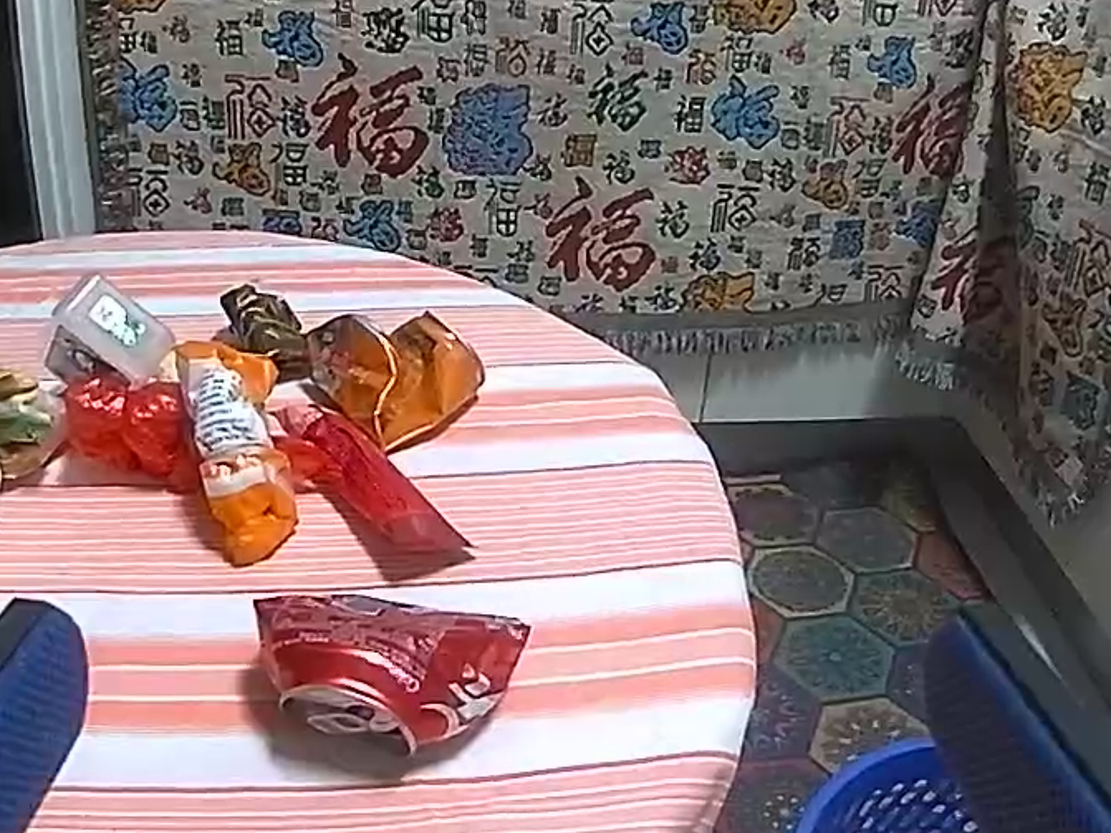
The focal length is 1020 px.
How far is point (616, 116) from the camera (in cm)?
104.7
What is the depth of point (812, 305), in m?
1.163
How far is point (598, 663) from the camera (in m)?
0.383
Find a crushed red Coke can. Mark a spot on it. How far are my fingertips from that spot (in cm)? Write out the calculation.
Where the fingertips would meet: at (508, 585), depth: about 12.9 cm
Crushed red Coke can: at (358, 664), depth: about 31.9 cm
Forward = object depth - fingertip depth = 31.9 - 12.9 = 19.0 cm
Right of the fingertips: about -4.8 cm
Down from the fingertips: about 8.2 cm
Distance = sqrt(forward^2 + right^2 + down^2) = sqrt(19.0^2 + (-4.8)^2 + 8.2^2) = 21.2 cm
